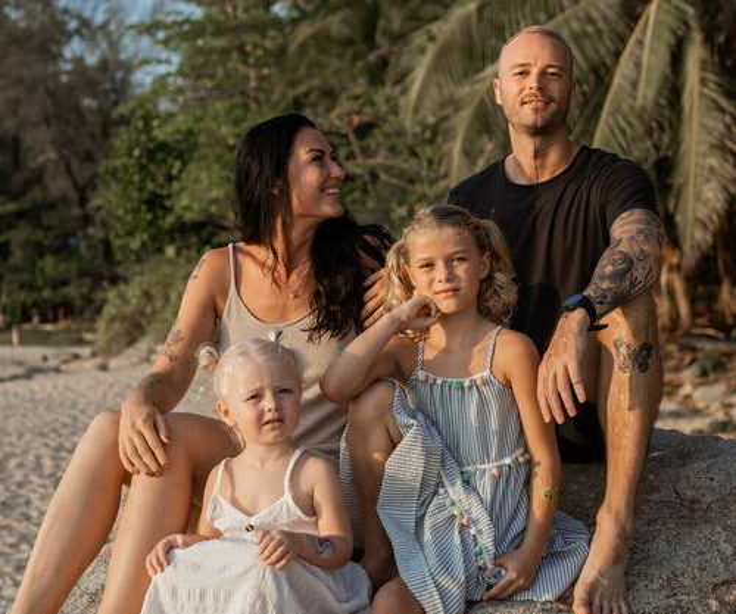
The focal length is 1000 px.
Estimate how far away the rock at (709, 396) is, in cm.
1088.3
